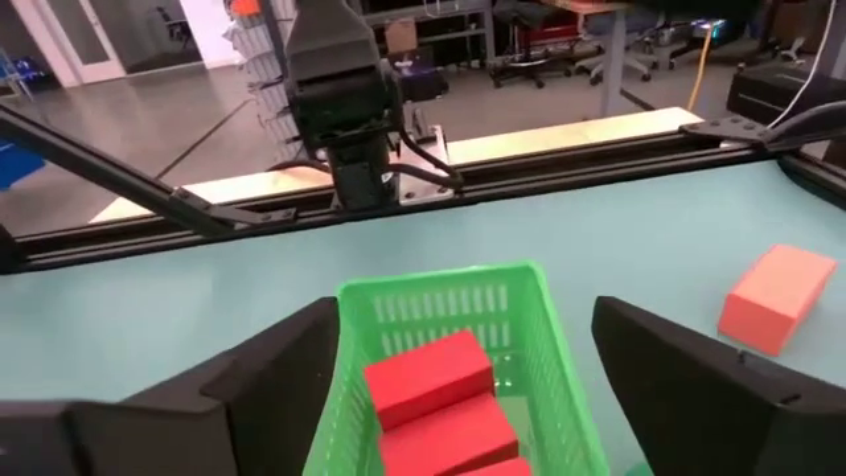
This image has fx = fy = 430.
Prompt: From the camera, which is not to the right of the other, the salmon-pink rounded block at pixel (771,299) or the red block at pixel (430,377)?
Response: the red block

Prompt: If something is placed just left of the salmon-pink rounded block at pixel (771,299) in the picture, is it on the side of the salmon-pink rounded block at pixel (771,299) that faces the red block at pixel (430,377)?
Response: yes

